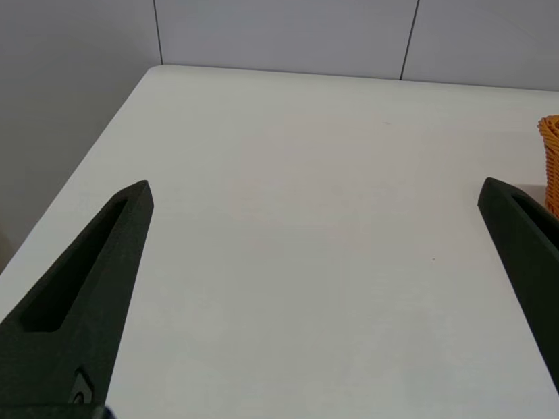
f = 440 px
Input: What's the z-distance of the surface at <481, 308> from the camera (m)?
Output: 0.368 m.
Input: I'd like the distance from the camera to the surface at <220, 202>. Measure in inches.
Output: 17.5 in.
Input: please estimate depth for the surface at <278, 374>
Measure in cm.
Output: 31.0 cm.
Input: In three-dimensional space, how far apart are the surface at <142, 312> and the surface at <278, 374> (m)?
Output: 0.117 m.
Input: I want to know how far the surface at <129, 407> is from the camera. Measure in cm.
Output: 28.5 cm.
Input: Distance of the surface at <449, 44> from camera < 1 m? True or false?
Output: True.
